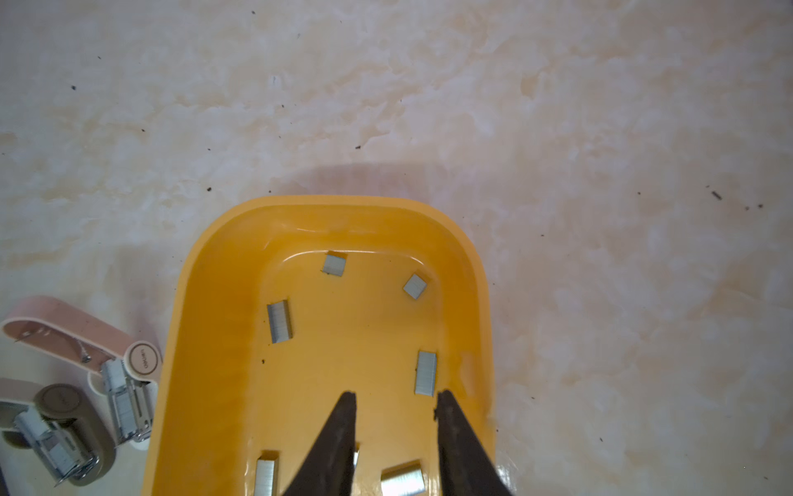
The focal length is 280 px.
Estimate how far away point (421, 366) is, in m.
0.19
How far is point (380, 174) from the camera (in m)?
0.23
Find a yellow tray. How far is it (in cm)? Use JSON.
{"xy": [249, 395], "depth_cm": 19.2}
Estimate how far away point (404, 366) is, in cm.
19.4
